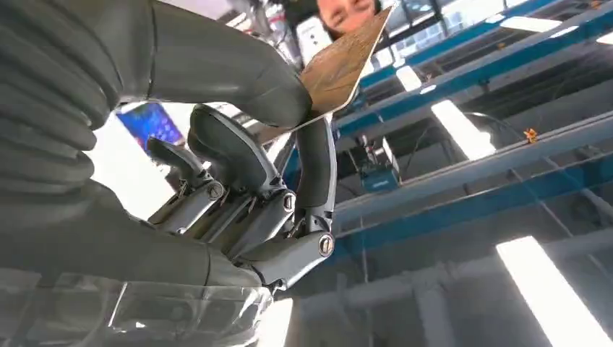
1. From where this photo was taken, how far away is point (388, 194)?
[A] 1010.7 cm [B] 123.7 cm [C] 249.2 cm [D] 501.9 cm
C
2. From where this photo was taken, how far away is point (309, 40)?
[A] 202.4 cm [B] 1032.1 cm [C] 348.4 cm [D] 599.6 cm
A
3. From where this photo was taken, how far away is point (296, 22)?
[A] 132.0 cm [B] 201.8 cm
B
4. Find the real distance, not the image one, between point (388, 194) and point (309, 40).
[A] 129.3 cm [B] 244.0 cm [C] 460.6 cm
A
